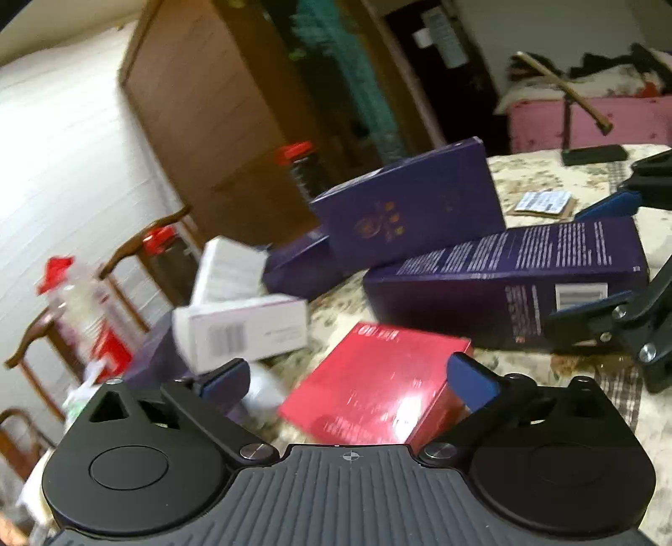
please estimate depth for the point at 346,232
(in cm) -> Estimated at 21.2 centimetres.
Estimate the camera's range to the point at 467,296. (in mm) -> It's 169 millimetres away.
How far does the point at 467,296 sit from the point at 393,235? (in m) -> About 0.064 metres, straight-line.
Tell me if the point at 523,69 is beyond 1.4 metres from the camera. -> yes
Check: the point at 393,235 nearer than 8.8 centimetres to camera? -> no
